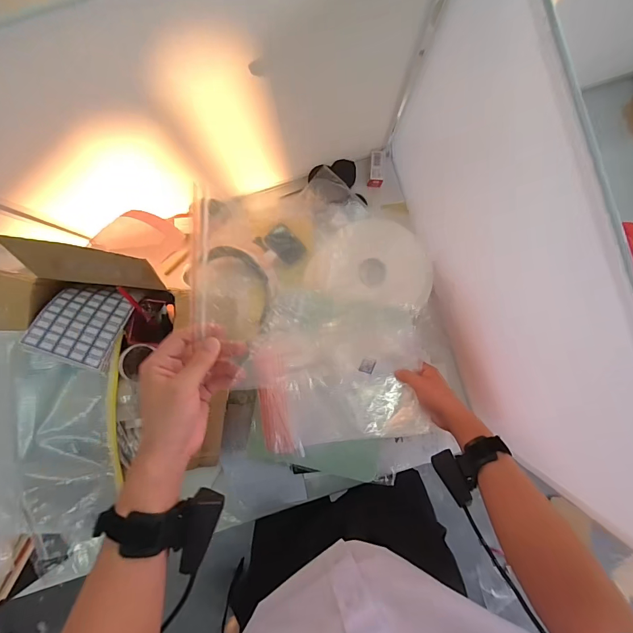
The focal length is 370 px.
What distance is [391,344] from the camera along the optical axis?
0.619m

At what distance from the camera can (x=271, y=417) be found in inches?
24.37

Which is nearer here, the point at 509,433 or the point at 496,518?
the point at 496,518

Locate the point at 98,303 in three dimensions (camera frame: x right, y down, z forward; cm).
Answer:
(-34.6, -2.1, 58.2)

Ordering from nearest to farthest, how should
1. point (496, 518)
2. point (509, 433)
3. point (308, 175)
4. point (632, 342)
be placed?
point (632, 342) < point (496, 518) < point (509, 433) < point (308, 175)

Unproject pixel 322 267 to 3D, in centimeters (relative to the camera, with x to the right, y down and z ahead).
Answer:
(1.1, -8.7, 65.4)

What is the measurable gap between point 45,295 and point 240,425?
15.10 inches

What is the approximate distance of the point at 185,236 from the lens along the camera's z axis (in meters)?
0.703

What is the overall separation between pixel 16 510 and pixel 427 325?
745mm

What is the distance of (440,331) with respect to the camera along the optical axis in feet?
2.311

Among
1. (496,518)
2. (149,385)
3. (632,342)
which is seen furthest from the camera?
(496,518)

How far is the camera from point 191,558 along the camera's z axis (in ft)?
1.171

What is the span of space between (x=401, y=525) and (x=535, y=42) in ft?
2.193

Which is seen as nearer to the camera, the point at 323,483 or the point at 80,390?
the point at 80,390

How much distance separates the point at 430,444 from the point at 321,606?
1.290 ft

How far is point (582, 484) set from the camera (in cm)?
41.0

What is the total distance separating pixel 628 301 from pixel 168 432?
38.9cm

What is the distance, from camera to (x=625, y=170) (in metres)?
0.738

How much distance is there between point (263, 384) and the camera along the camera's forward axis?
2.030 ft

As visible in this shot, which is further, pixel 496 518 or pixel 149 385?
pixel 496 518

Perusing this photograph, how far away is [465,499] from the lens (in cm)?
49.0

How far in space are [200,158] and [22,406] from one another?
47.0 centimetres

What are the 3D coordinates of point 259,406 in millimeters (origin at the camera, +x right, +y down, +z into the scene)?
(-98, 155, 634)
